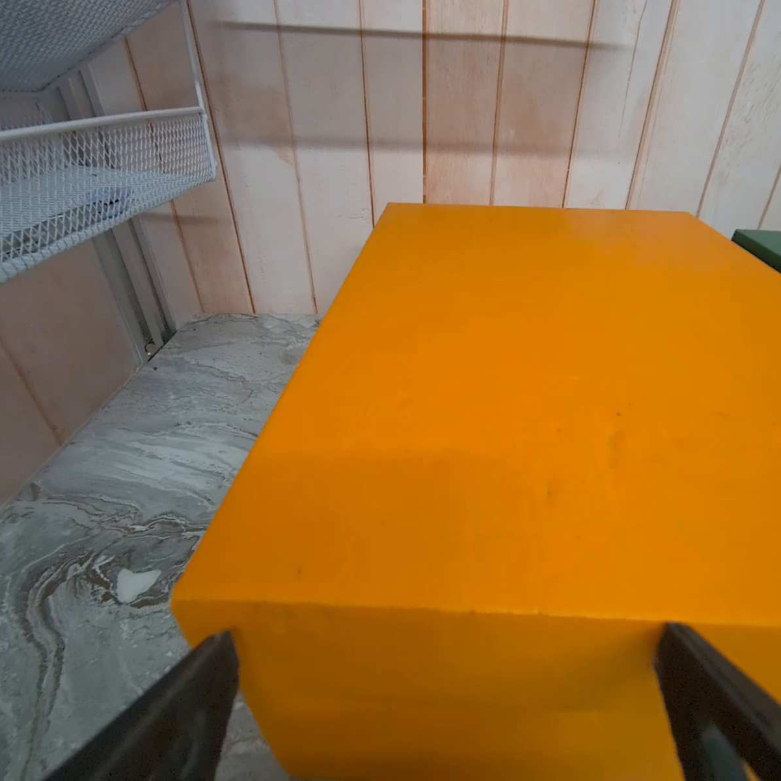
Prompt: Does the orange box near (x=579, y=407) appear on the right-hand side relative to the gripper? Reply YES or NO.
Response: YES

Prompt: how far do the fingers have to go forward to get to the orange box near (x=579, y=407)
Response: Something like 6 centimetres.

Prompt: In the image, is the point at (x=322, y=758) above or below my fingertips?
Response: In the image, the point at (x=322, y=758) is below the fingertips.

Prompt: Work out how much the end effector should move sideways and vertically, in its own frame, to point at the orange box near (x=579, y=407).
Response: Go 4 centimetres to the right and 2 centimetres up.

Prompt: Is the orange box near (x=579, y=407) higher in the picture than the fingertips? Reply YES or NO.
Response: YES.

